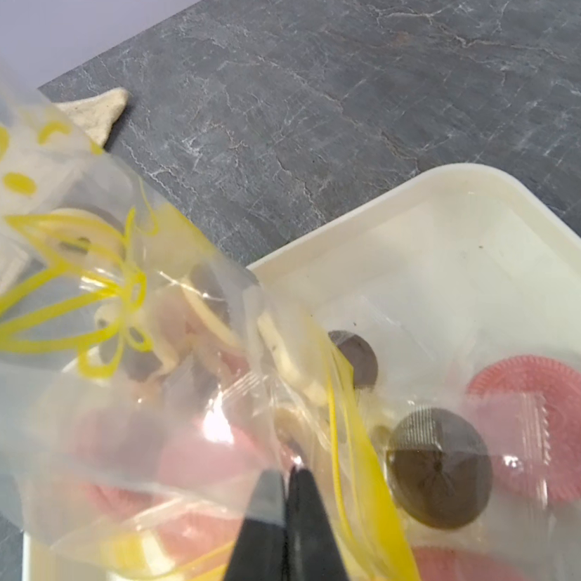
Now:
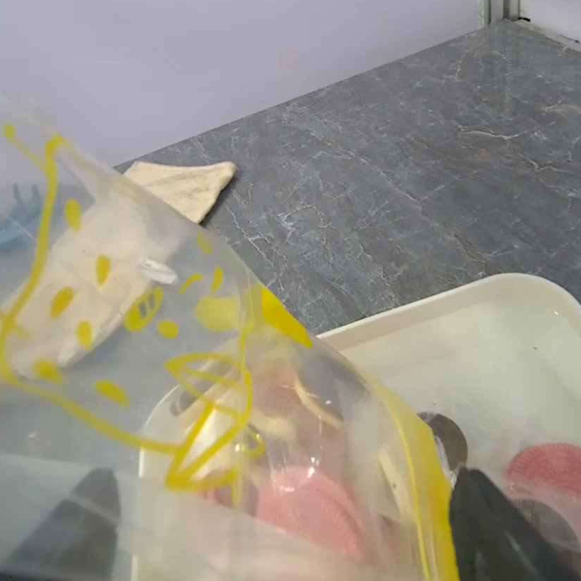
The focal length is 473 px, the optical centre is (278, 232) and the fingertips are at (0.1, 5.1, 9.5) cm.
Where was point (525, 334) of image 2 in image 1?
[468, 233]
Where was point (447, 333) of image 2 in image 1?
[382, 246]
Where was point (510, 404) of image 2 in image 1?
[459, 319]
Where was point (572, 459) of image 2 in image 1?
[534, 372]
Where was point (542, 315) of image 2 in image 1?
[485, 208]
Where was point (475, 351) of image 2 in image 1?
[414, 263]
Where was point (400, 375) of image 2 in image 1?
[331, 304]
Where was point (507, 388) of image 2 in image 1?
[454, 301]
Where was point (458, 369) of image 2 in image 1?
[397, 287]
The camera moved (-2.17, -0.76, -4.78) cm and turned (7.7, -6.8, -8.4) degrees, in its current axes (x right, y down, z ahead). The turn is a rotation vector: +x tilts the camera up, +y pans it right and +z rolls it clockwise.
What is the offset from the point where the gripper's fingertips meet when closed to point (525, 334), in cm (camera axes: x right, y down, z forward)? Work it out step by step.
Match in image 1: (468, 233)
Lens distortion: small
Without the rotation = (468, 233) rotated by (-7.7, 6.8, 8.4) degrees = (533, 333)
Parallax in x = 533 − 525 = 8 px, too small to triangulate
Depth ≈ 24.4 cm
Right of the camera ≈ 12.7 cm
Down from the camera ≈ 4.9 cm
Offset = (right, down, depth) − fingertips = (12.7, 4.9, 24.4) − (0.1, 5.1, 9.5) = (12.6, -0.2, 14.9) cm
Between the fingers? no
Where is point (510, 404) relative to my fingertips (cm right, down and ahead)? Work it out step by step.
Match in image 1: (459, 319)
Lens distortion: small, but non-square pixels can throw off triangulation
Depth ≈ 22.1 cm
Right of the camera ≈ 10.8 cm
Down from the camera ≈ 7.5 cm
Offset = (right, down, depth) − fingertips = (10.8, 7.5, 22.1) − (0.1, 5.1, 9.5) = (10.7, 2.4, 12.6) cm
Between the fingers? no
